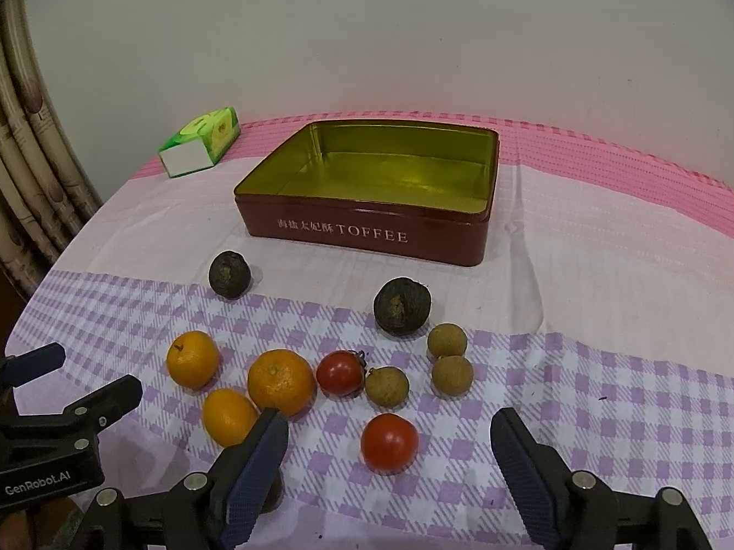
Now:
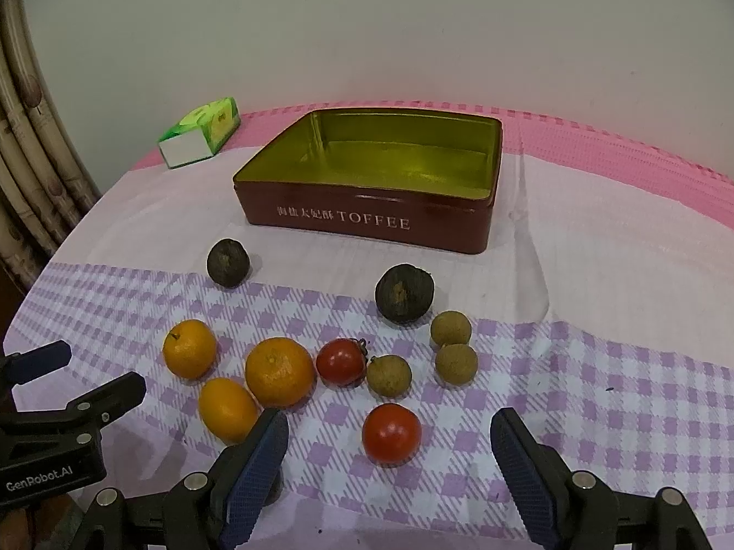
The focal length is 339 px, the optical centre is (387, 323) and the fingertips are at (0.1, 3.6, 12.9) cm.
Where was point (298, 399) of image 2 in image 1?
[299, 409]
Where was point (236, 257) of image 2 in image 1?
[238, 269]
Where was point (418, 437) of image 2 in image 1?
[415, 446]
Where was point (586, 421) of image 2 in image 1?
[579, 430]
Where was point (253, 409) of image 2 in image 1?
[254, 416]
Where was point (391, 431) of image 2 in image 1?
[389, 440]
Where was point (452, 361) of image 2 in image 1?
[447, 373]
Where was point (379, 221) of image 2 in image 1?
[378, 234]
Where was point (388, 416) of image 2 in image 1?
[386, 426]
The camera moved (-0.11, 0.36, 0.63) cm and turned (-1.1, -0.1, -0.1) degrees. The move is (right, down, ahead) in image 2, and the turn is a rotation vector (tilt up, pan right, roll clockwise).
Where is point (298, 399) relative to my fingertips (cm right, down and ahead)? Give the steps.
Same point in image 1: (299, 409)
Lens distortion: small
Corrected for the turn = (299, 409) rotated by (1.1, 0.1, 0.1) degrees = (300, 402)
Disparity in y = 402 - 399 = 3 px, too small to triangulate
Depth ≈ 19.2 cm
Right of the camera ≈ -5.3 cm
Down from the camera ≈ 4.5 cm
From the fingertips = (right, down, depth) - fingertips = (-5.3, 4.5, 19.2) - (0.1, 3.6, 12.9) = (-5.4, 0.9, 6.3) cm
Between the fingers? no
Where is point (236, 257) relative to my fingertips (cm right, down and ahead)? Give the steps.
Same point in image 1: (238, 269)
Lens distortion: small
Corrected for the turn = (238, 269) rotated by (1.1, 0.1, 0.1) degrees = (238, 262)
Disparity in y = 262 - 257 = 5 px, too small to triangulate
Depth ≈ 25.0 cm
Right of the camera ≈ -12.2 cm
Down from the camera ≈ -5.3 cm
From the fingertips = (right, down, depth) - fingertips = (-12.2, -5.3, 25.0) - (0.1, 3.6, 12.9) = (-12.3, -8.9, 12.1) cm
Between the fingers? no
